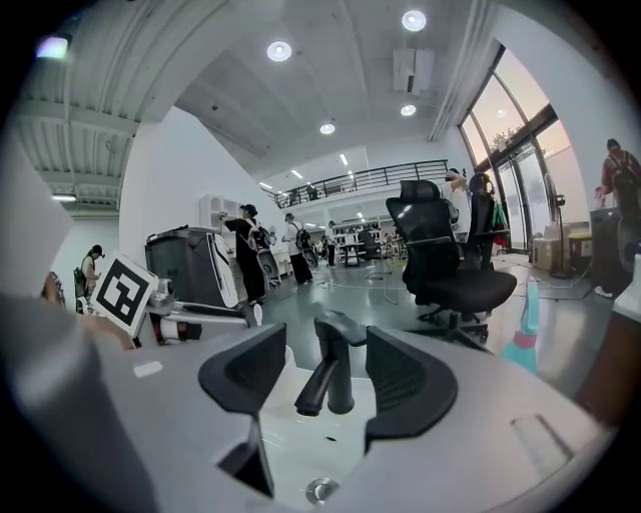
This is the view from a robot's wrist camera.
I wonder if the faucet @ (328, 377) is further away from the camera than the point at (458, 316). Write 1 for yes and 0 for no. 0
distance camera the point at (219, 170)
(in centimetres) Close to 247.0 cm.
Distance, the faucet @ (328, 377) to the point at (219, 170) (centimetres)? Looks like 360.6 cm.
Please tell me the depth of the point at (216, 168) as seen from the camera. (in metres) It's 2.393 m away.
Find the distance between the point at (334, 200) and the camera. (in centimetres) The depth is 567.6 cm.
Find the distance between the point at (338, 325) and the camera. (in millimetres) About 154 mm.
